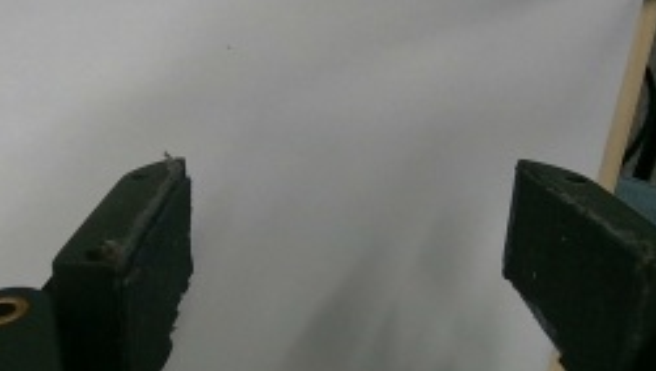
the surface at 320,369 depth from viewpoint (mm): 132
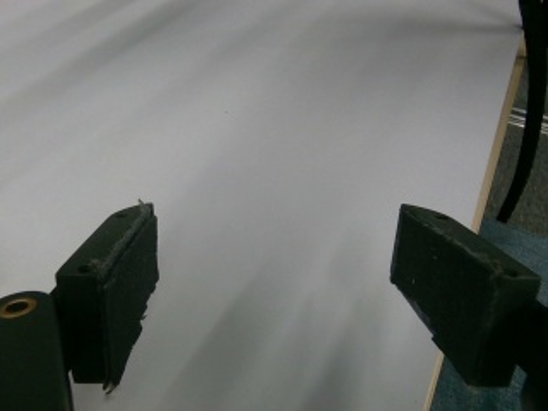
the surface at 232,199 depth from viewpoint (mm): 163
